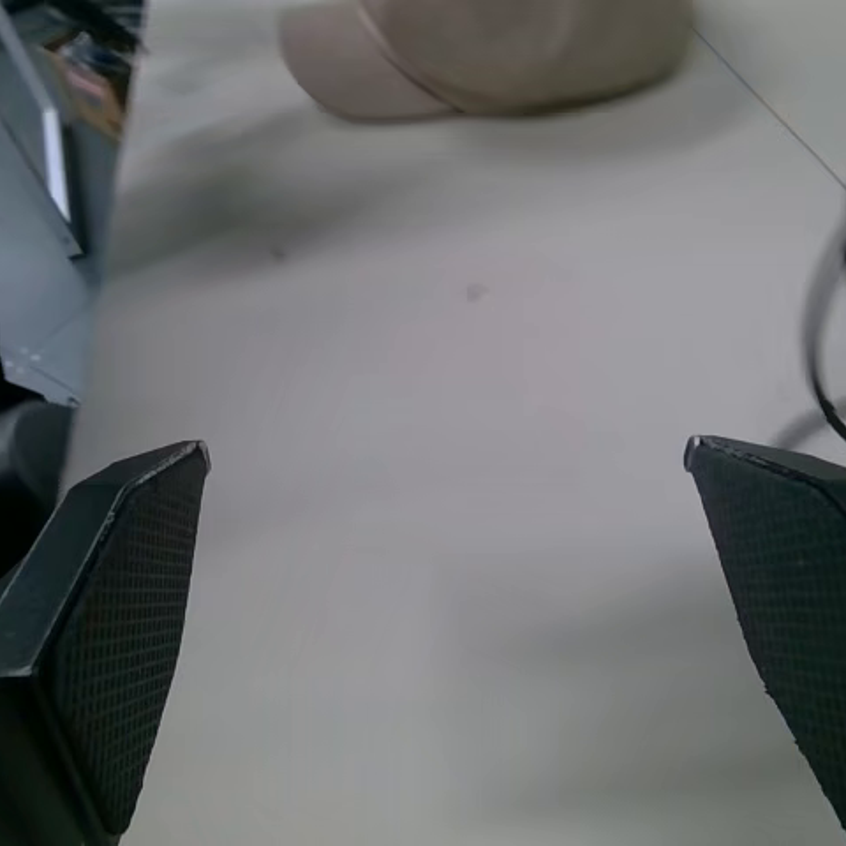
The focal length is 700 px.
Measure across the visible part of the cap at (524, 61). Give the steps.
Physical size ≈ 24.8 cm
Opposite edges: (284, 61), (682, 61)
Size in the image = 682 − 284 = 398 px
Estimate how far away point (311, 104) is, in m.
0.46
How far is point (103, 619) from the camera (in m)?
0.07
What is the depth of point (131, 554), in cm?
7.2
